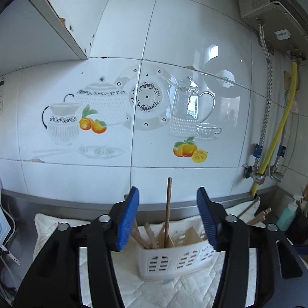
Pixel x=197, y=156 nearer to the lens than pixel x=77, y=147?
(A) Yes (B) No
B
What's the z-distance of pixel x=117, y=272 from the camera?
(A) 537 mm (B) 258 mm (C) 124 mm (D) 1117 mm
B
Depth to pixel x=243, y=126, please.
(A) 376 mm (B) 120 mm (C) 68 mm (D) 212 mm
A
